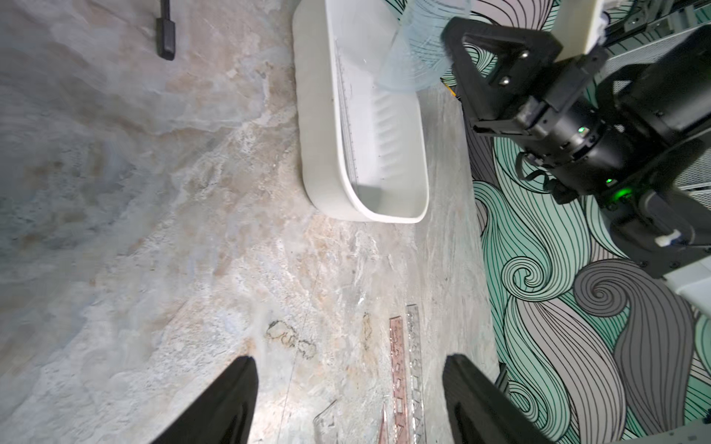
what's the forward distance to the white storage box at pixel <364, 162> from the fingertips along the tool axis Still 26.7 cm.
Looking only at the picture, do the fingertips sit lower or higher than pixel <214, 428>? In the picture, the fingertips appear higher than pixel <214, 428>.
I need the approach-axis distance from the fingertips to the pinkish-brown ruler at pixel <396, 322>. 18.4 cm forward.
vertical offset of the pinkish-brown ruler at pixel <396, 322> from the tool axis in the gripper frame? Go 17.4 cm down.
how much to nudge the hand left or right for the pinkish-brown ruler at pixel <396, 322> Best guess: 6.3 cm to the right.
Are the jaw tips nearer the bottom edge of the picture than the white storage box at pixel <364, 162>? Yes.
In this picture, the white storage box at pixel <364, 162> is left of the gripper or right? I'd say right.
